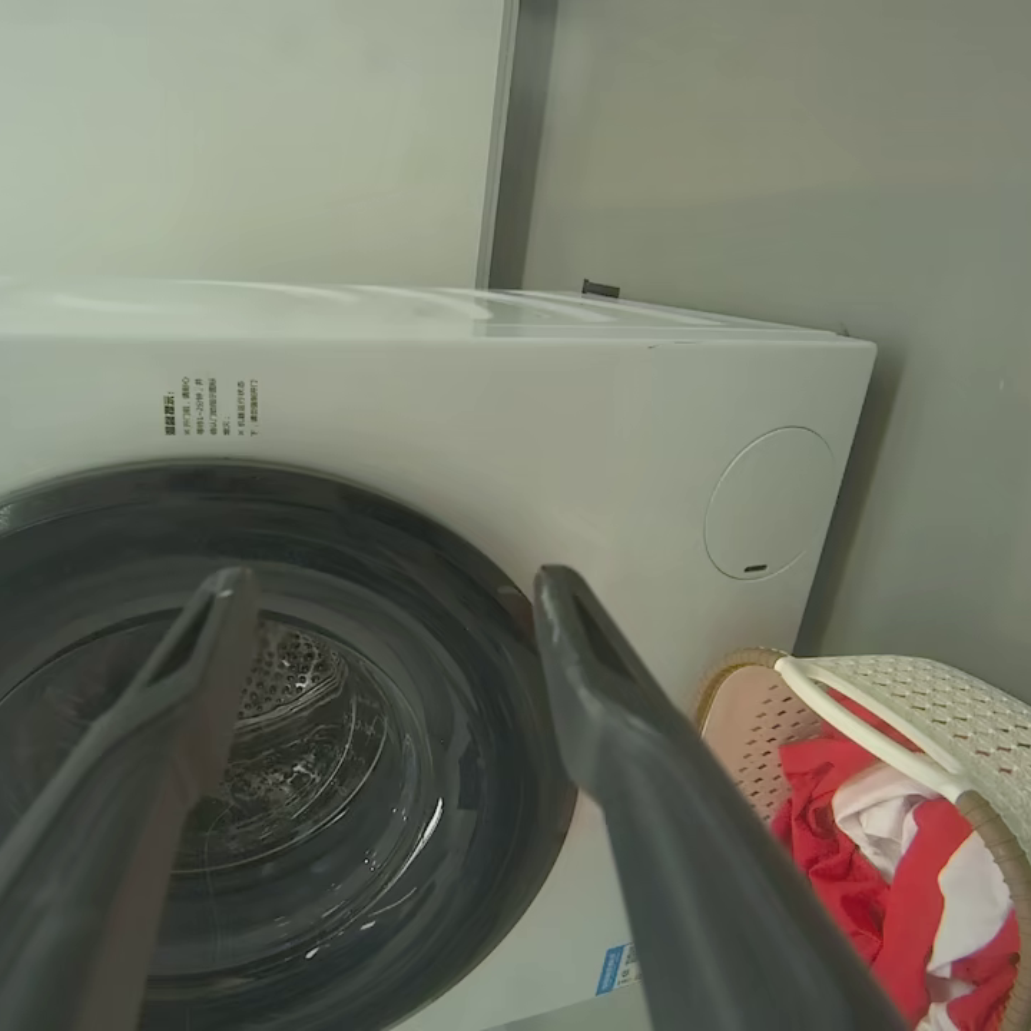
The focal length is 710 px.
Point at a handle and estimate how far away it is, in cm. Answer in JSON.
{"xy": [801, 670], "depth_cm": 42.0}
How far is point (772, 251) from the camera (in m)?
0.58
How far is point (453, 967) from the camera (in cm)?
56.1
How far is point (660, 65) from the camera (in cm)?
70.9
